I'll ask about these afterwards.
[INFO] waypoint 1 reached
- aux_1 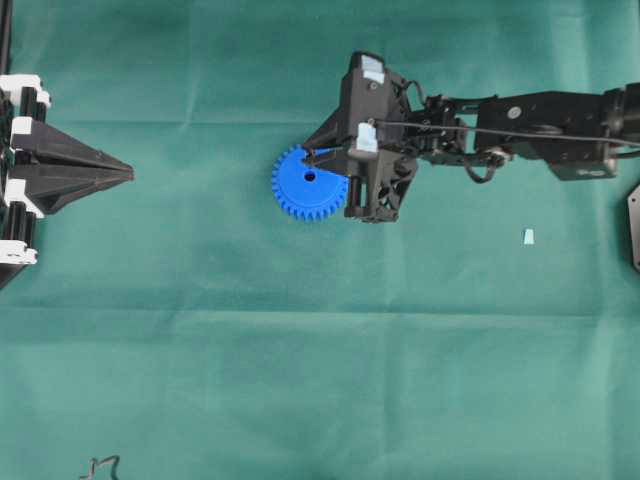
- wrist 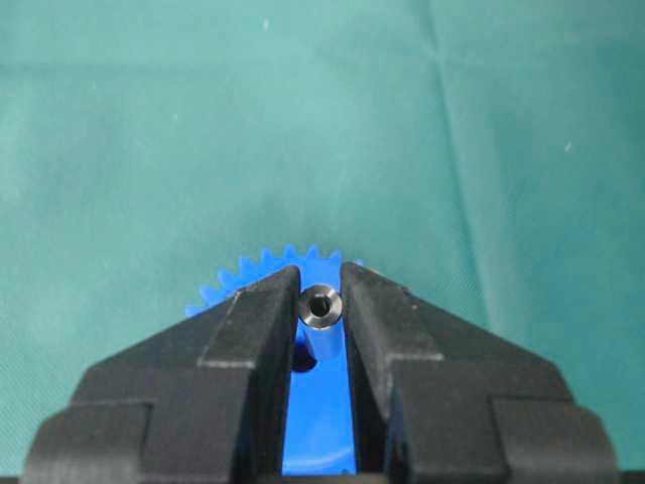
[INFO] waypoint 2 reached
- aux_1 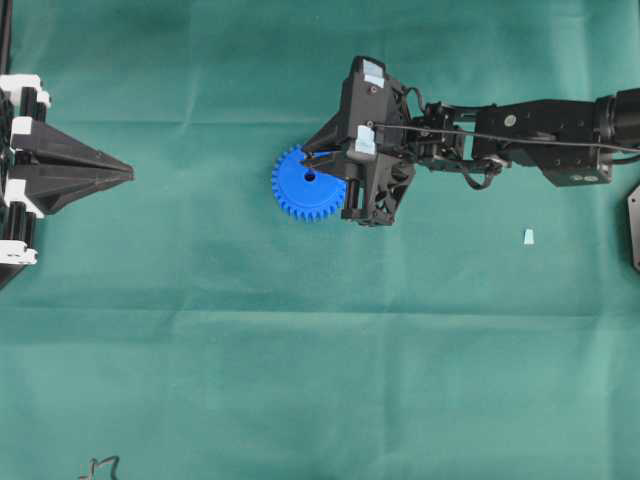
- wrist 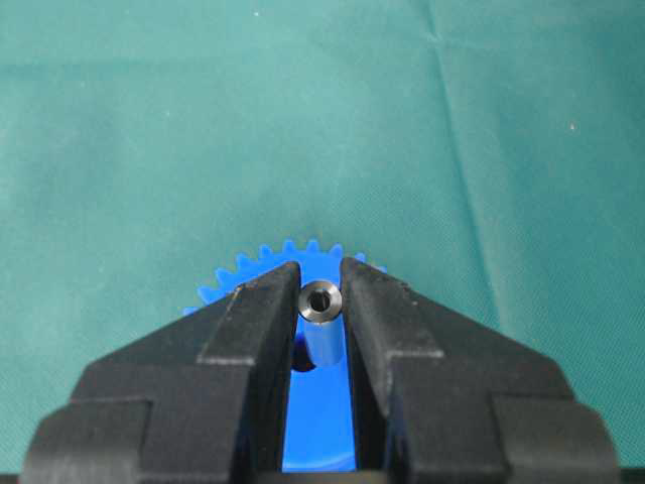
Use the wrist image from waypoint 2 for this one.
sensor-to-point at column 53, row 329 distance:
222 mm
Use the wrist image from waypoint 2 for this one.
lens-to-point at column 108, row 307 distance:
223 mm
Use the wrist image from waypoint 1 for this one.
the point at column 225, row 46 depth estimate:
250 mm
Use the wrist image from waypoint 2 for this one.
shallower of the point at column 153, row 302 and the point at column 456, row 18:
The point at column 153, row 302
